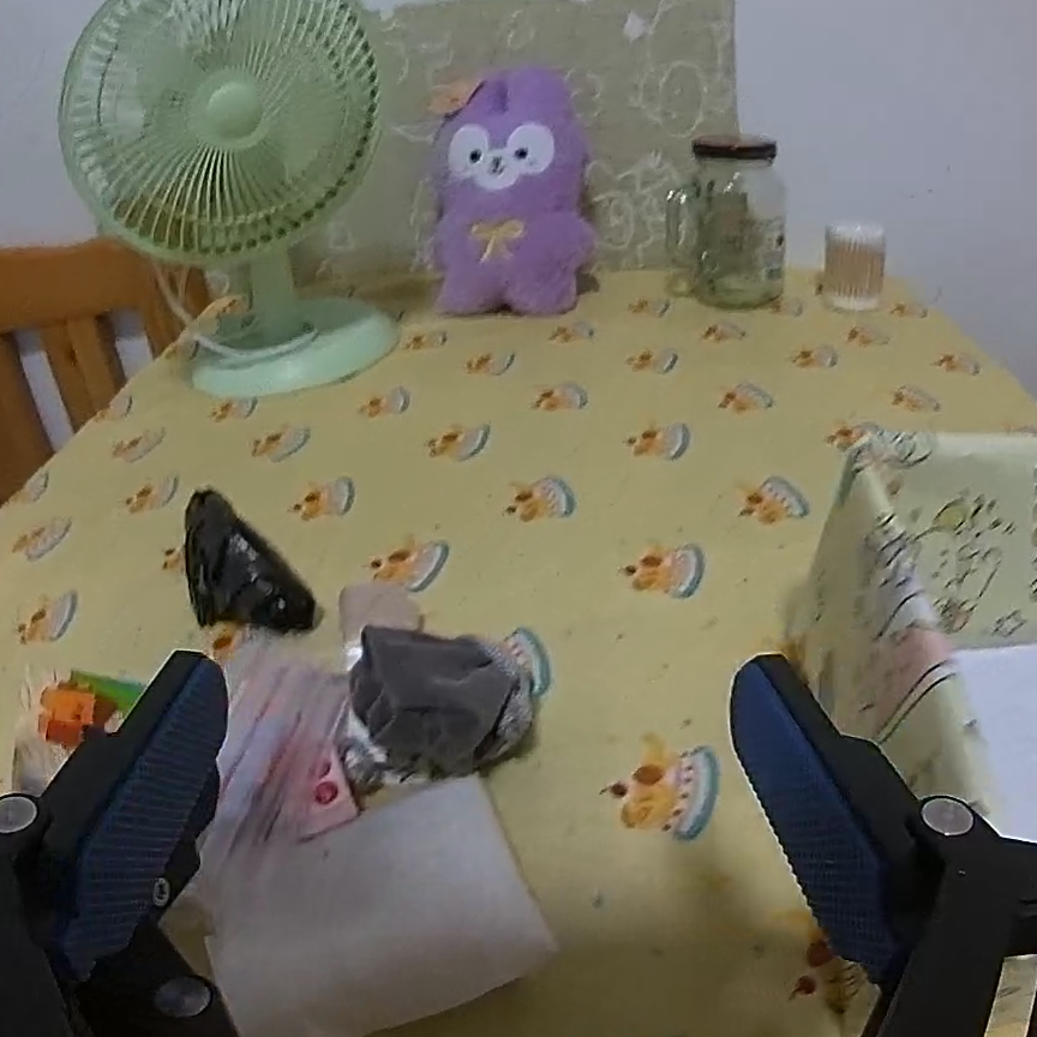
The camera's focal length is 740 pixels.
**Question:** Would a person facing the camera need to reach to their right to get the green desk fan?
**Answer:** Yes

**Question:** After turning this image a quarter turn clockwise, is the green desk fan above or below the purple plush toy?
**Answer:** Above

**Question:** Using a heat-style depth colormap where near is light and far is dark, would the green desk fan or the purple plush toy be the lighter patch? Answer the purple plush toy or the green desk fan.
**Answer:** The green desk fan

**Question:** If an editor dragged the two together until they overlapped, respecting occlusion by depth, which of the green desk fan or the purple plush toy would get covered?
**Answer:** The purple plush toy

